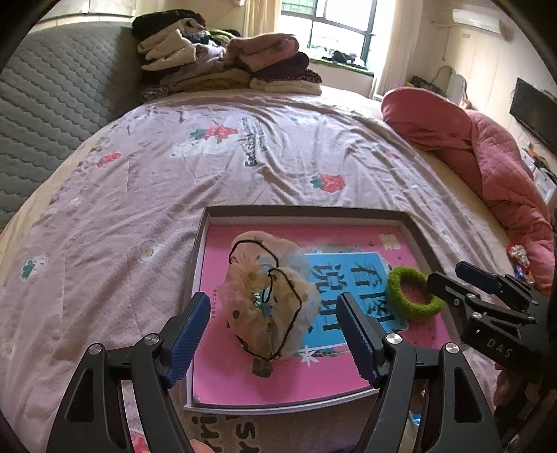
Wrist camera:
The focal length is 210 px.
What is the range offset of the fuzzy green scrunchie seen at 418,310 behind point 324,399? In millimetres, please. Number only.
42
Say the depth of the beige sheer scrunchie seen at 268,303. In millimetres, please. Number only.
176
Find which of point 397,73 and the shallow grey tray seen at 306,211 lies farther from the camera.
point 397,73
Report the point-to-point distance between the beige sheer scrunchie seen at 268,303 and the fuzzy green scrunchie seen at 418,310. In millimetres, please. Number only.
165
How far away does point 119,353 sit from the point where this was shot? In millimetres, please. Number only.
63
dist the shallow grey tray seen at 306,211 to point 157,116? In millimetres, please. Number only.
601
Point 244,307 is how far from the camera? In millimetres, please. Number only.
172
How far back from the lens is point 112,121? In millimetres, please. Number only.
621
